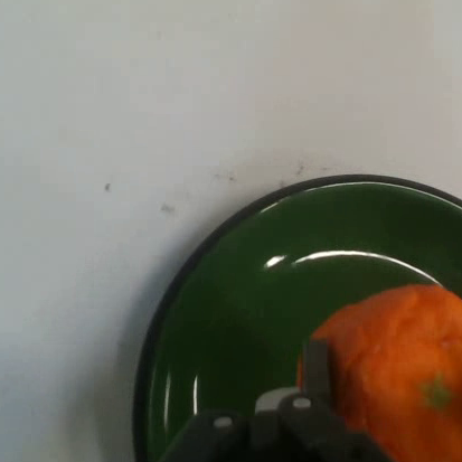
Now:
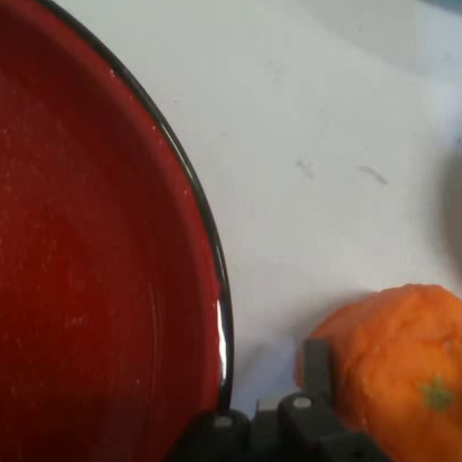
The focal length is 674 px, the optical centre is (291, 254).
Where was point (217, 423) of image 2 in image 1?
on the gripper
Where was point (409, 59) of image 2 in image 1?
out of view
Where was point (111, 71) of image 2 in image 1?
out of view
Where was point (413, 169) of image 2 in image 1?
out of view
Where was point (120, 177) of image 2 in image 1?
out of view
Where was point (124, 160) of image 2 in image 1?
out of view
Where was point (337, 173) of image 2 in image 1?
out of view
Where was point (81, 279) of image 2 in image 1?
out of view
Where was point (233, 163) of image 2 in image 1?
out of view
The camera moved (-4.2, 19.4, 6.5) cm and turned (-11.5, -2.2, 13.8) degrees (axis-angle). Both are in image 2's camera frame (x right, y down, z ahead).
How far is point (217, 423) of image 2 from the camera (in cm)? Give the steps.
In image 1: it moves with the camera, so can't triangulate
Estimated depth ≈ 13.2 cm
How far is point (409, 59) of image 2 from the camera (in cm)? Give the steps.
In image 1: out of view, so can't triangulate
Estimated depth ≈ 25.2 cm
